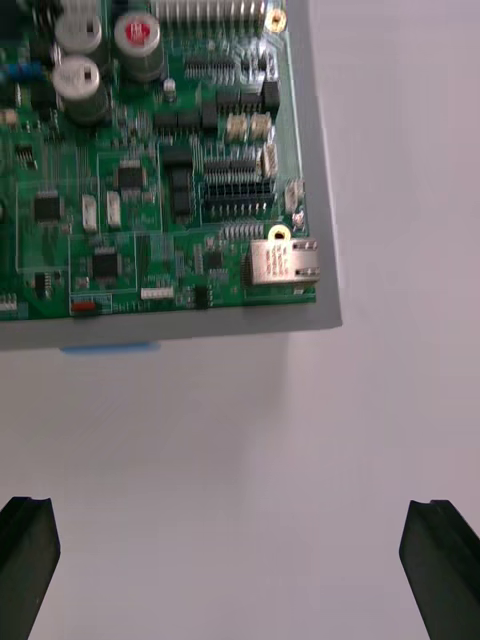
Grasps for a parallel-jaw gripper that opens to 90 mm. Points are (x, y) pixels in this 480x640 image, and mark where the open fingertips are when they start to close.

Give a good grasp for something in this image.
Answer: [[277, 219], [282, 318]]

